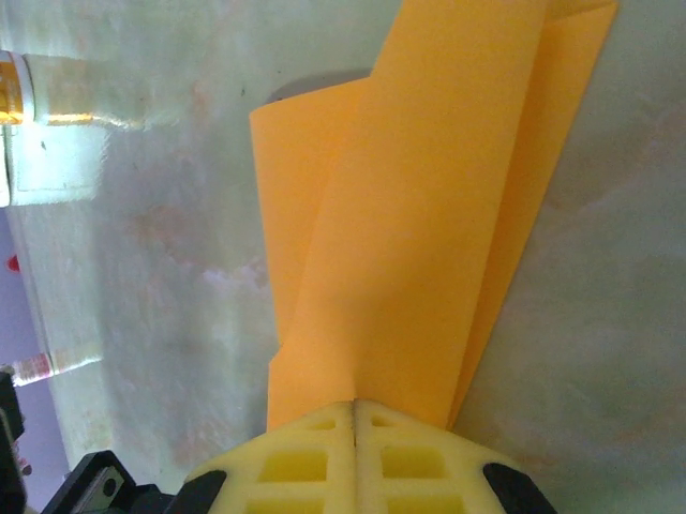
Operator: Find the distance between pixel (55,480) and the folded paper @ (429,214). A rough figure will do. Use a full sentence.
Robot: As the crow flies, pixel (55,480) to the folded paper @ (429,214) is 761 millimeters.
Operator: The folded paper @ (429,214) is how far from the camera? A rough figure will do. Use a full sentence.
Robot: The distance between the lens and the folded paper @ (429,214) is 74 millimeters.
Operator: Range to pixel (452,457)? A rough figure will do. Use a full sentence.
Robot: Relative to the camera, pixel (452,457) sits at a depth of 66 millimeters.
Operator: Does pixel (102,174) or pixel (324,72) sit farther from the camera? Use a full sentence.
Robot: Comparing how far pixel (102,174) and pixel (324,72) are from the camera, the farther is pixel (102,174).
